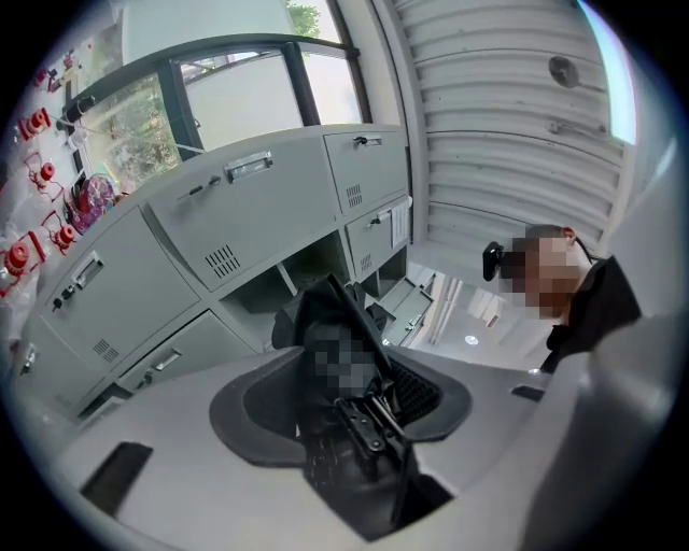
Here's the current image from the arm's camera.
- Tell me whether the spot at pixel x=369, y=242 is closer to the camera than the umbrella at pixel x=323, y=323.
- No.
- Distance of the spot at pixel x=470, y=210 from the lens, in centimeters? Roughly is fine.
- About 137 centimetres from the camera.
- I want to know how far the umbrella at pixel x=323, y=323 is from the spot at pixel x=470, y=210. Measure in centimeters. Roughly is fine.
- roughly 196 centimetres
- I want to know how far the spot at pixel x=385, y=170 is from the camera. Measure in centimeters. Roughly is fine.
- Around 60 centimetres.
